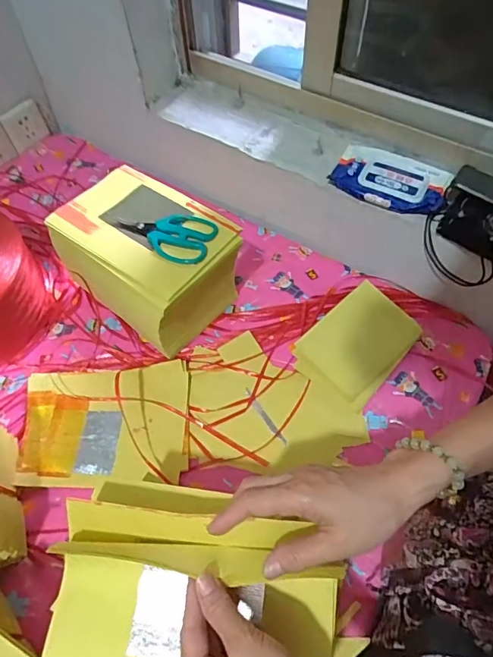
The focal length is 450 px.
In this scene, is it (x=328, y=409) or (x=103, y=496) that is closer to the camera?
(x=103, y=496)

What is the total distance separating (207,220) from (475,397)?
0.455 m

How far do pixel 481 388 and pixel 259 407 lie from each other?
1.045ft

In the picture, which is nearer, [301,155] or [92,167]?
[301,155]

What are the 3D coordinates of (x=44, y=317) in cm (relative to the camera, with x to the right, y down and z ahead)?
(-32.9, -1.8, 73.1)

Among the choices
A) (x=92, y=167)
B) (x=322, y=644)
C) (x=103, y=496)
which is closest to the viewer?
(x=322, y=644)

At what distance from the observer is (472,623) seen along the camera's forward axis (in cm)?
32.6

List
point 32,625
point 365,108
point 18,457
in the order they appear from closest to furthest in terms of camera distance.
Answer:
1. point 32,625
2. point 18,457
3. point 365,108

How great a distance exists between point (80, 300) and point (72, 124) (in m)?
0.489

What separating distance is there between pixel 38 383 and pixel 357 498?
505 mm

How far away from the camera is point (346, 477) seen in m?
0.342

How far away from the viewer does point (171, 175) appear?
908 mm

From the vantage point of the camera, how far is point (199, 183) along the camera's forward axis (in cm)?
87.5

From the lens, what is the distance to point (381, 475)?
1.124 ft

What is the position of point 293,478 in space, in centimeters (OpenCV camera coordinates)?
(3.6, 11.4, 34.2)

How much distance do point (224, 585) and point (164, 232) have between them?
43.7 cm

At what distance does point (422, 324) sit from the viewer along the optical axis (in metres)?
0.697

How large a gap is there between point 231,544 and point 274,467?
0.739ft

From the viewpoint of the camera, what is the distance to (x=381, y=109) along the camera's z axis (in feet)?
2.204

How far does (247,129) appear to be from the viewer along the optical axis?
782 mm

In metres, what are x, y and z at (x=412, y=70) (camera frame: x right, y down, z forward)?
(0.382, -0.593, 1.029)

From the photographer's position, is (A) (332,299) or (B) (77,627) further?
(A) (332,299)

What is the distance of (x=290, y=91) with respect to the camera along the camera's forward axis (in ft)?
2.447
